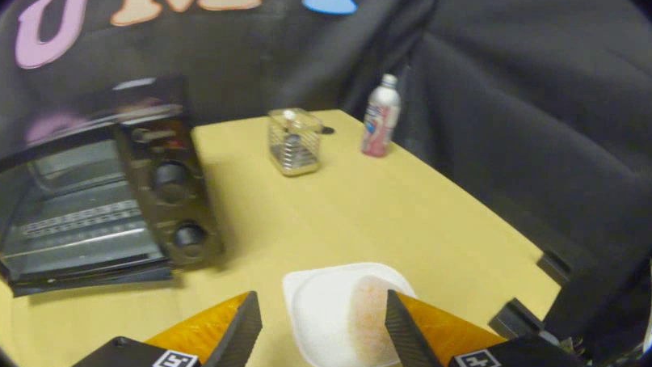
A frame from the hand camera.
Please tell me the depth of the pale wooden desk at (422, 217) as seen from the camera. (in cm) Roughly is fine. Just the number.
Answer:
41
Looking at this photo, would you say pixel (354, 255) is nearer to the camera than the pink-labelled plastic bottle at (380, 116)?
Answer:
Yes
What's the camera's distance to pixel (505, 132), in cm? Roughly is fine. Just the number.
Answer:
63
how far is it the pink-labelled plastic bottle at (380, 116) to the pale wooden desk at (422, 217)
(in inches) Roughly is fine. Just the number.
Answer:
9
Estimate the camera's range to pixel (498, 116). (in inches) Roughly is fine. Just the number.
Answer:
25
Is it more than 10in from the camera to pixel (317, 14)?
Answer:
Yes
